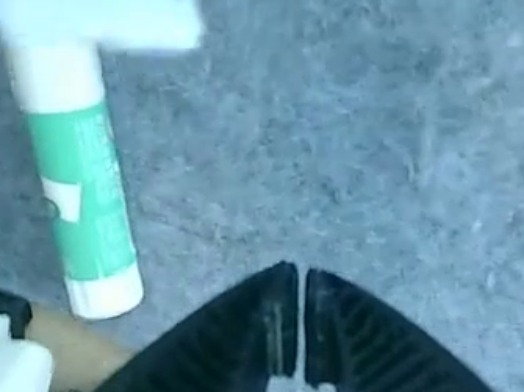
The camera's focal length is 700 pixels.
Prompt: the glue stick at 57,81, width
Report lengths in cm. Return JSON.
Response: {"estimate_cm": 2.1}

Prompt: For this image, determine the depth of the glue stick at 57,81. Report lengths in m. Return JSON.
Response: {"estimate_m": 0.181}

